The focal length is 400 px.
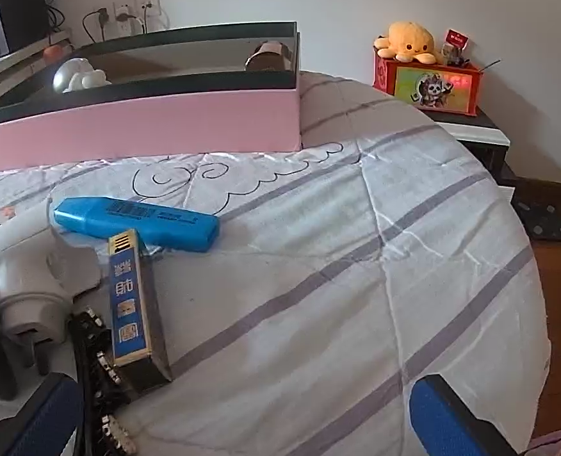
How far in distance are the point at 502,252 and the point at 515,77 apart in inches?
57.50

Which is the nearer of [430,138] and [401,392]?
[401,392]

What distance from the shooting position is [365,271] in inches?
6.93

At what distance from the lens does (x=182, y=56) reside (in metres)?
0.453

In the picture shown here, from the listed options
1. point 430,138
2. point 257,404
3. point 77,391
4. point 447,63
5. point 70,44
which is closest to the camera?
point 77,391

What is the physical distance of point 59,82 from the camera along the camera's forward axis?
32.4 cm

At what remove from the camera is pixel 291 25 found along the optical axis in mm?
429

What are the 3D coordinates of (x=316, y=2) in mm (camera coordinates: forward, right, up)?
(1174, 135, 763)

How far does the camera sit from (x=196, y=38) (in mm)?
441

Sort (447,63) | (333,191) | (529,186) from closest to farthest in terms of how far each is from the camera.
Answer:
(333,191) → (447,63) → (529,186)

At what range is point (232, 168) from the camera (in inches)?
10.18

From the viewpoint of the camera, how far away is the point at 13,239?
137 mm

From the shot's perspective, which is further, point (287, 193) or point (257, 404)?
point (287, 193)

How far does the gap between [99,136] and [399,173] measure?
0.716 ft

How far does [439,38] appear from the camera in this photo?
1.207 metres

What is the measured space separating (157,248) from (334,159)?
133mm

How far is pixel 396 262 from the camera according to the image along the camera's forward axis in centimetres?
18.0

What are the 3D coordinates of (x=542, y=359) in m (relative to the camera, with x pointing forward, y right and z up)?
(0.135, 0.114, -0.052)

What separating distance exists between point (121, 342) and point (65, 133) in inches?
8.53

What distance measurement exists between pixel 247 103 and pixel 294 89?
0.033 m

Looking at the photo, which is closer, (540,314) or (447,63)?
(540,314)

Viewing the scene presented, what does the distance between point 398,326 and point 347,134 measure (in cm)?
18.0

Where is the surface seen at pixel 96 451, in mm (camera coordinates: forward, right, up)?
(102, -58, -71)
